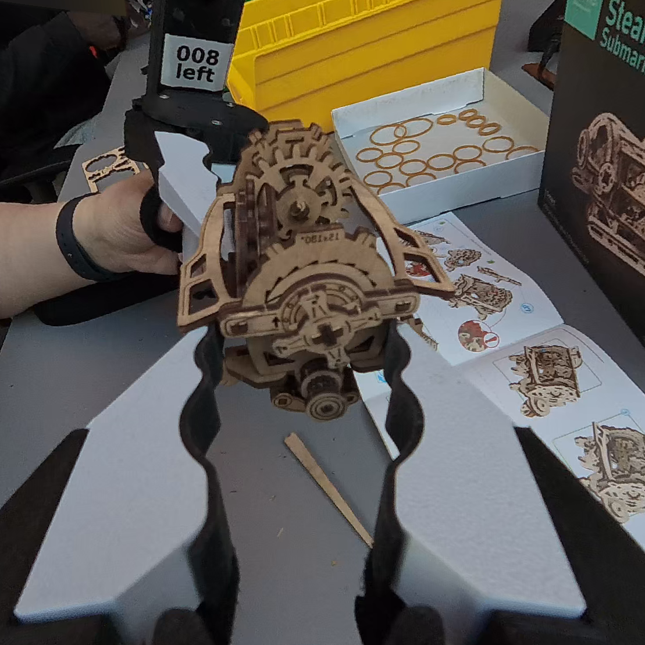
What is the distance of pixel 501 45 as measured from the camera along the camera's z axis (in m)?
0.651

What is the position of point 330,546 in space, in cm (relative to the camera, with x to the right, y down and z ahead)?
(0.3, 12.0, 23.8)

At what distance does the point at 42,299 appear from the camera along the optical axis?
0.415 m

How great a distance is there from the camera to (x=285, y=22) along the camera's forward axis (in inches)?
25.72

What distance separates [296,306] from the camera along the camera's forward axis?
0.392 ft

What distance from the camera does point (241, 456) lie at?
0.286m

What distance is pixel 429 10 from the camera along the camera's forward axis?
51.5cm

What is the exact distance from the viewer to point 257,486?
27.0 cm

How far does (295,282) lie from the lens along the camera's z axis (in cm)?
12.0

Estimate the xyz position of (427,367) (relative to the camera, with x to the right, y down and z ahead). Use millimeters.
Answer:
(24, 11, 111)

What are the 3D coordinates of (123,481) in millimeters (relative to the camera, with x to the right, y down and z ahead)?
(-35, 28, 77)

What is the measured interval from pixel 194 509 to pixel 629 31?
1.003ft

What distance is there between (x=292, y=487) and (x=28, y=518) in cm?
20.9

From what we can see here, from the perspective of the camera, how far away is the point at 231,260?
155mm
